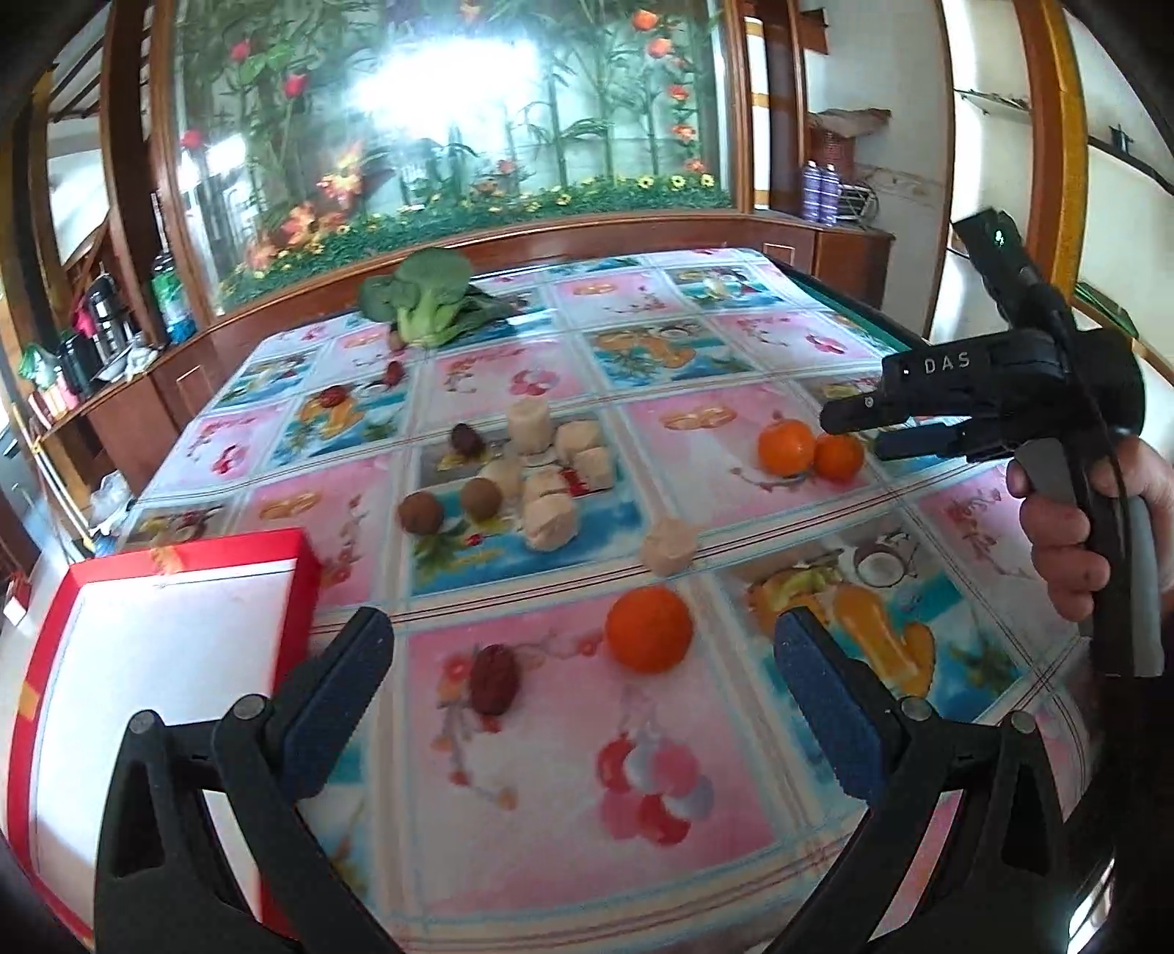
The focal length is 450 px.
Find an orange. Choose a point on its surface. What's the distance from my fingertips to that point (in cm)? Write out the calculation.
Where the fingertips would meet: pixel (581, 602), depth ≈ 13.1 cm
Orange: pixel (650, 624), depth ≈ 15.9 cm
Ahead = object depth − fingertip depth = 15.9 − 13.1 = 2.8 cm
Right of the fingertips ≈ 2.5 cm
Down from the fingertips ≈ 1.7 cm
Total distance = √(ahead² + right² + down²) = √(2.8² + 2.5² + 1.7²) = 4.1 cm
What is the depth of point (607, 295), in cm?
50.3
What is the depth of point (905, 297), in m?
1.21
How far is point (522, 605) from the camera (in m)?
0.20
